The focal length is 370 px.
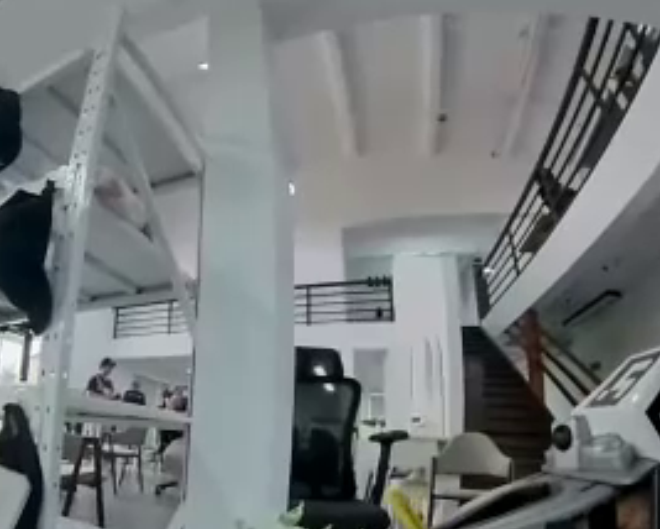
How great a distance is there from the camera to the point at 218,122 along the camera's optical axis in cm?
124.4

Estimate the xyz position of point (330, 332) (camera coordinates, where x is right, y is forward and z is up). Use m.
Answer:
(0.026, 6.531, -1.125)

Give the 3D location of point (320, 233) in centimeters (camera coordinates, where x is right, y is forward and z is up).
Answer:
(-15.4, 645.8, 49.6)

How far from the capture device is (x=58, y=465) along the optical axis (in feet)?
1.284

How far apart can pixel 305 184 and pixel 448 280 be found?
4.018m

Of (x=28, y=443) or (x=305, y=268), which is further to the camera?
(x=305, y=268)

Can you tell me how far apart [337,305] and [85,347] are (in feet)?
14.516

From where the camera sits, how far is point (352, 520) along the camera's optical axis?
3.702 feet

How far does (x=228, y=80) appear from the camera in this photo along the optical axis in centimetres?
133.5

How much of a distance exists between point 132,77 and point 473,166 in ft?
21.245

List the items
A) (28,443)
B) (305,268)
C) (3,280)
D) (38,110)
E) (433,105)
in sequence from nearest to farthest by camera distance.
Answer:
(28,443) → (3,280) → (38,110) → (433,105) → (305,268)

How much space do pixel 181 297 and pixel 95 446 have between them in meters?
0.994

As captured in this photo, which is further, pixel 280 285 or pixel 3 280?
pixel 280 285

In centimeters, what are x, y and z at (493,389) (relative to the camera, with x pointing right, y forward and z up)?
(230.4, 519.6, -153.4)

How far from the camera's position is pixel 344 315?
6618mm

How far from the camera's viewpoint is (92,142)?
0.642m

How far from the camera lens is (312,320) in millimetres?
6643

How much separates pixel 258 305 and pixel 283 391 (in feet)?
0.750

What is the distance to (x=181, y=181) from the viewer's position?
134.9 cm

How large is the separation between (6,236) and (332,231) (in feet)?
19.853

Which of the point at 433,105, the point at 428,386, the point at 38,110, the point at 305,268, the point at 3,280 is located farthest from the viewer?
the point at 305,268

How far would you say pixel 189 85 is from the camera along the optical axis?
7.028 ft

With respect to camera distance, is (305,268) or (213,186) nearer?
(213,186)
